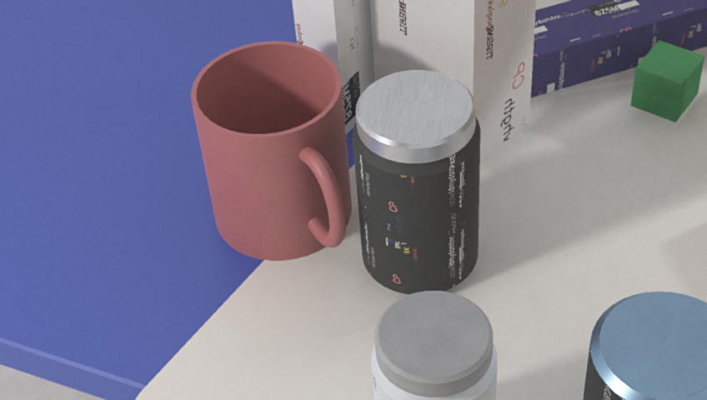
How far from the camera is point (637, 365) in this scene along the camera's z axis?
562 millimetres

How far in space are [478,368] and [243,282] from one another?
0.755 feet

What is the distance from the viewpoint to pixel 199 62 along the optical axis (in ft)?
3.030

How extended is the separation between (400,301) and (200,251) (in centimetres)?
21.9

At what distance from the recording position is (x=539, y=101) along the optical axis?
86.8 cm

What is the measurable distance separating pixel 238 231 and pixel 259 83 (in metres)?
0.097

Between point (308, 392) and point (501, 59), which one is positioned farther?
point (501, 59)

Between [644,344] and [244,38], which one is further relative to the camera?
[244,38]

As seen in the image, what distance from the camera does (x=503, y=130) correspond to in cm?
82.8

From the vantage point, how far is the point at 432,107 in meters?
0.675

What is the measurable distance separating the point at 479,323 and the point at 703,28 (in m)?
0.401

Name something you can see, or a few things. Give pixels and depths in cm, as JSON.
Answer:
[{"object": "block", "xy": [667, 81], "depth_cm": 82.4}, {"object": "mug", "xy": [276, 167], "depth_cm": 71.5}]

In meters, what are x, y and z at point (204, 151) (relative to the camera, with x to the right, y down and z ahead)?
(-0.091, -0.030, 0.738)

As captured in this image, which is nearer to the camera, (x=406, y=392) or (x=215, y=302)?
(x=406, y=392)

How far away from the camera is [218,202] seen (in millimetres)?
760

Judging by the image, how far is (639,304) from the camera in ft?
1.928

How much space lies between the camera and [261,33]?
94.5cm

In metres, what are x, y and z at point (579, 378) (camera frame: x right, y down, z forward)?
(0.130, 0.103, 0.693)
